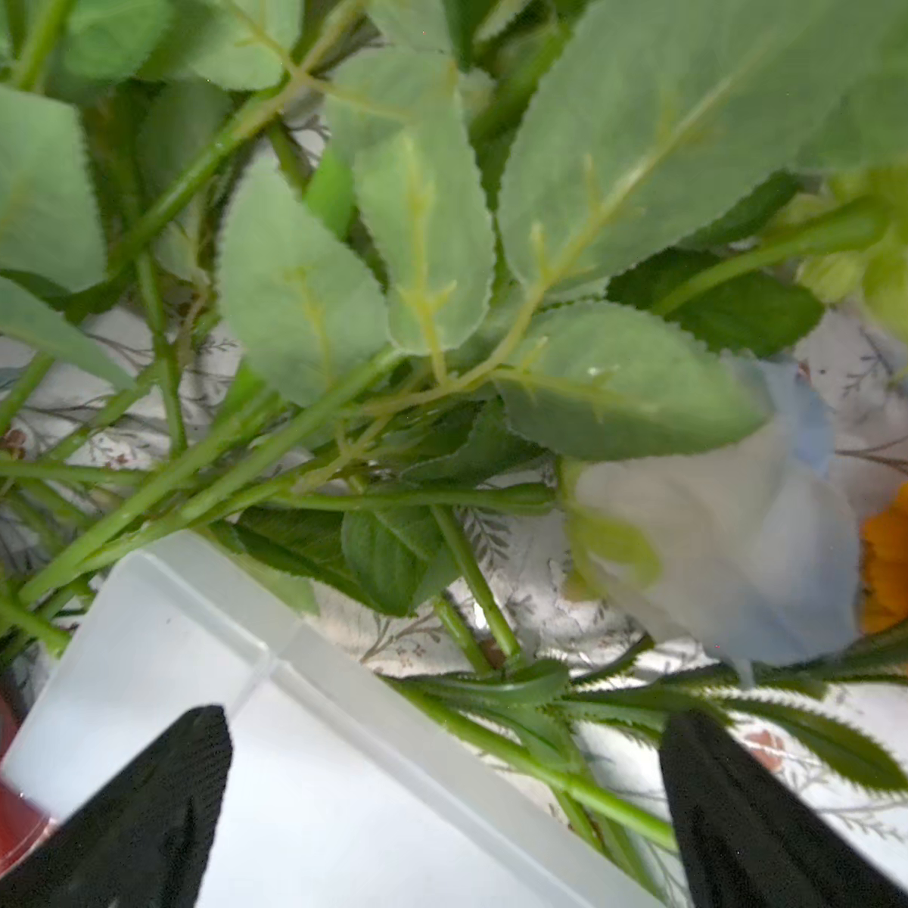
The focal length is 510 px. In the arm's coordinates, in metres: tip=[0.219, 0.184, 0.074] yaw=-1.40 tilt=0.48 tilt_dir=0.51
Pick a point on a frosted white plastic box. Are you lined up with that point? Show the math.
Frosted white plastic box: at (368, 815)
Where the gripper would land: (486, 623)
Gap right in the picture ~ -0.023 m
Gap up in the picture ~ -0.031 m
Picture right, in the arm's axes = (cos(yaw), sin(yaw)) = (cos(-1.40), sin(-1.40)) = (0.170, -0.985)
Picture up, in the arm's axes = (-sin(yaw), cos(yaw)) = (0.985, 0.170)
Move = gap right * picture right + gap up * picture up = -0.023 * (0.170, -0.985) + (-0.031) * (0.985, 0.170) = (-0.034, 0.017) m
Goal = tip + move = (0.219, 0.184) + (-0.034, 0.017) = (0.185, 0.201) m
Length of the move = sqrt((-0.034)**2 + 0.017**2) = 0.038 m
Lined up (within 0.02 m)? 0.038 >= 0.02, so no
